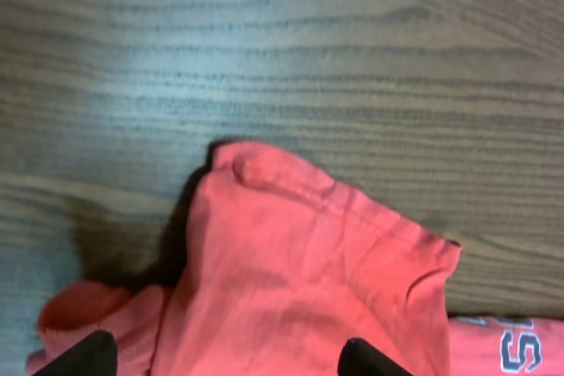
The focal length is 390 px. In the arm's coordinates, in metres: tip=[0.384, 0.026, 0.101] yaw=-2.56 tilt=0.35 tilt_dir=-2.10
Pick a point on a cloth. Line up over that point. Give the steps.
Cloth: pixel (318, 271)
Spot straight below the gripper: (160, 219)
Error right in the picture ≈ 0.084 m
Error up in the picture ≈ -0.034 m
Picture right, in the arm's axes = (cos(yaw), sin(yaw)) = (cos(-2.56), sin(-2.56)) = (-0.836, -0.549)
Picture up, in the arm's axes = (-sin(yaw), cos(yaw)) = (0.549, -0.836)
Move = error right × picture right + error up × picture up = 0.084 × (-0.836, -0.549) + (-0.034) × (0.549, -0.836) = (-0.089, -0.018) m
Goal = tip + move = (0.384, 0.026) + (-0.089, -0.018) = (0.295, 0.008) m
Length of the move = √((-0.089)² + (-0.018)²) = 0.091 m
Lined up before the move (within 0.02 m)? 0.091 ≥ 0.02, so no
